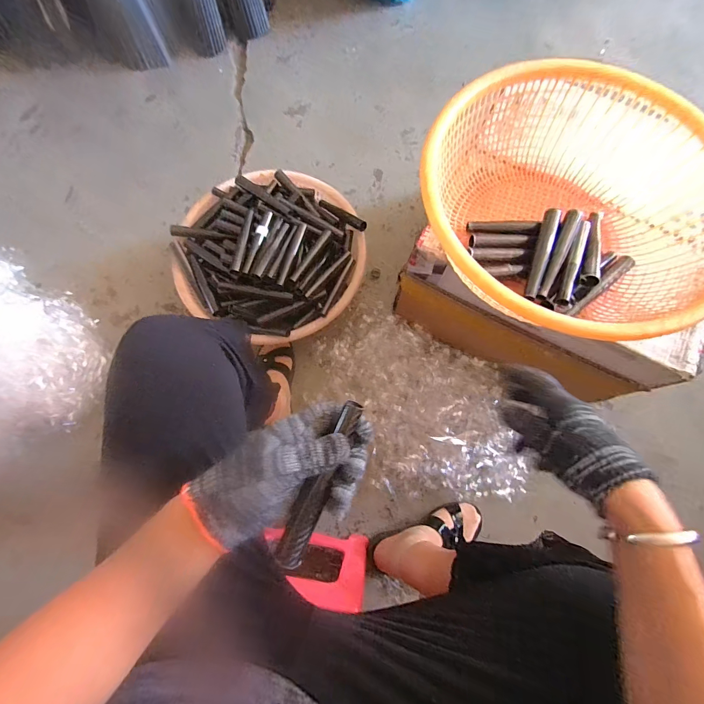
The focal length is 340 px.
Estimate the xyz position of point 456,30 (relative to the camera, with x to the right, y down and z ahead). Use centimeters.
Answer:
(32.0, -98.2, 104.3)

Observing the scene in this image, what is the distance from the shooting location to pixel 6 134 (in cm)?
95.5

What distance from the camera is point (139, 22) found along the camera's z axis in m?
0.961

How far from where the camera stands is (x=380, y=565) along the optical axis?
0.608 metres

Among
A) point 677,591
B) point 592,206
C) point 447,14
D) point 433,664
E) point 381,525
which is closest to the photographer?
point 677,591

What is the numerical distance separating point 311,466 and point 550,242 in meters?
0.464

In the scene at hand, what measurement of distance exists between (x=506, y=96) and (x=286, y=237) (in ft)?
1.416

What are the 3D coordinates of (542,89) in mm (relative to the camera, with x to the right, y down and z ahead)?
(280, -386, 501)

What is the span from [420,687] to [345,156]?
1.069 m

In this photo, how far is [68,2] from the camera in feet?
3.077

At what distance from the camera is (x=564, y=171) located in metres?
0.577

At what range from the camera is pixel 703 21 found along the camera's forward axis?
973 mm

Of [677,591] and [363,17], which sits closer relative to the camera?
[677,591]

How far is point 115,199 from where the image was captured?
91.0cm

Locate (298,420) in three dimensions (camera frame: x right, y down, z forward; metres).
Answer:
(-0.043, 0.056, 0.278)

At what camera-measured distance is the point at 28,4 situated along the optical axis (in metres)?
0.951

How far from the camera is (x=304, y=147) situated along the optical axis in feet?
3.126

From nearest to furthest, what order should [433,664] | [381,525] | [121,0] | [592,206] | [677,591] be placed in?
[677,591] < [433,664] < [592,206] < [381,525] < [121,0]

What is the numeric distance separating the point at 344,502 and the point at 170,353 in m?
0.225

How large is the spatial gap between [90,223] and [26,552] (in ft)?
2.552

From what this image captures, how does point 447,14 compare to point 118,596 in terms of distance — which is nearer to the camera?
point 118,596

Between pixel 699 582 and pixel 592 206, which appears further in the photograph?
pixel 592 206

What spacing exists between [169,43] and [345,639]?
1452mm
